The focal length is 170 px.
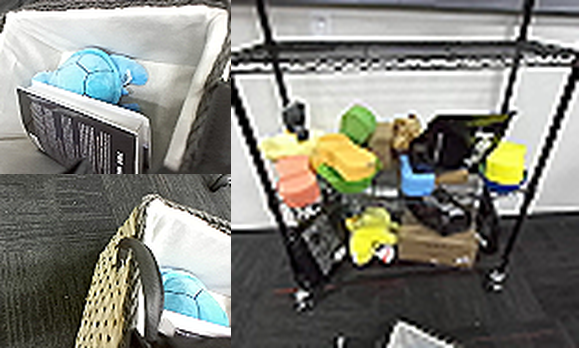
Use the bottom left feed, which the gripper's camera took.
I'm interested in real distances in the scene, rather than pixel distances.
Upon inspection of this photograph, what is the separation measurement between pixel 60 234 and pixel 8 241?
93mm

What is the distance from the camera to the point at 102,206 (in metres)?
0.404

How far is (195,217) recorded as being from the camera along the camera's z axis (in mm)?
216

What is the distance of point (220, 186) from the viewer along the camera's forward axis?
568 millimetres

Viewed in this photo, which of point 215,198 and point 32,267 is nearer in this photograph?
point 32,267

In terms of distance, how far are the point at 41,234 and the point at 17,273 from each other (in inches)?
3.47

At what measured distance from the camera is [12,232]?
11.92 inches

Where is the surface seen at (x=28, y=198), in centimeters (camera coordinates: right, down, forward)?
(-18.0, -12.8, 34.0)

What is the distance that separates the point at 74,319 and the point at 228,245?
0.264 m

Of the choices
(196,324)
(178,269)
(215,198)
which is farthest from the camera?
(215,198)

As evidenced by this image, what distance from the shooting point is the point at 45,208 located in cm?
34.7

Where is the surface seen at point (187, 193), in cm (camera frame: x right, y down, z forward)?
(23.3, -21.8, 54.8)

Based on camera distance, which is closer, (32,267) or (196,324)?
(196,324)

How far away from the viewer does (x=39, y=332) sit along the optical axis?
25.8 cm

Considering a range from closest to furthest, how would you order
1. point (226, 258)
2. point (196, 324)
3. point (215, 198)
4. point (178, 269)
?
point (196, 324)
point (226, 258)
point (178, 269)
point (215, 198)

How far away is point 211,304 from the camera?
0.869 feet

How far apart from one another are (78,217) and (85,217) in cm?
1.7

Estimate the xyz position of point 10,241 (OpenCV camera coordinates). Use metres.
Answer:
(-0.191, -0.035, 0.295)

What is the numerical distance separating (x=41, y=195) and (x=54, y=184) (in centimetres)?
4.6

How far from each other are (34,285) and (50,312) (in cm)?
5.4

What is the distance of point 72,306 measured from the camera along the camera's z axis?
0.957 feet

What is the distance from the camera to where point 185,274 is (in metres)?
0.296
